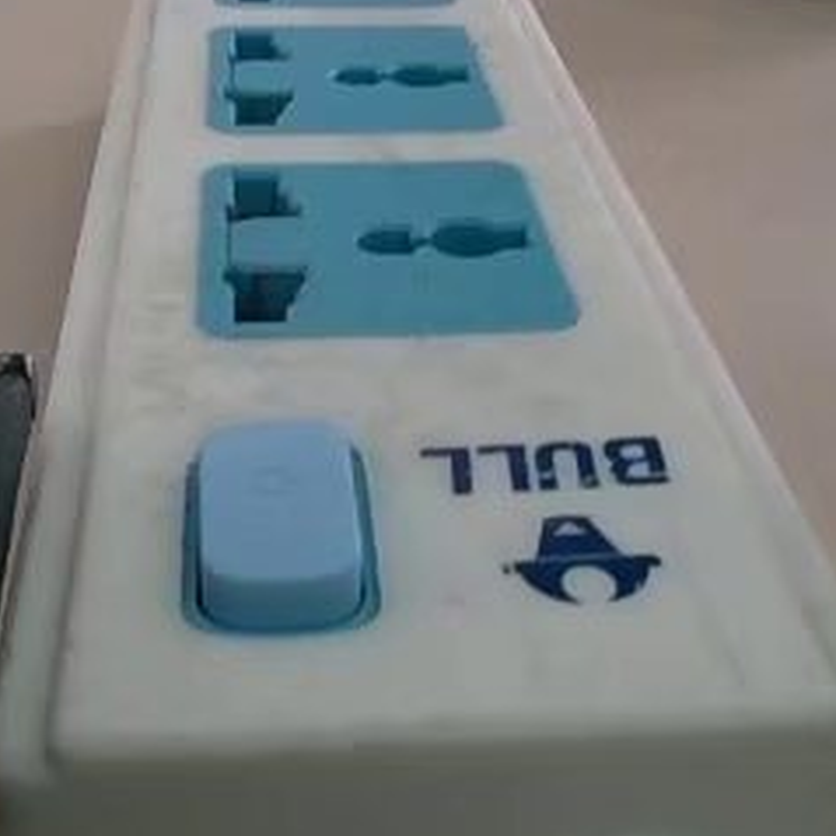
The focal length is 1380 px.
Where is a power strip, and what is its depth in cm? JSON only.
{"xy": [407, 466], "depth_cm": 10.4}
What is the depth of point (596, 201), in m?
0.14
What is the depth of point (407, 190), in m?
0.14
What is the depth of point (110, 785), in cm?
8.1
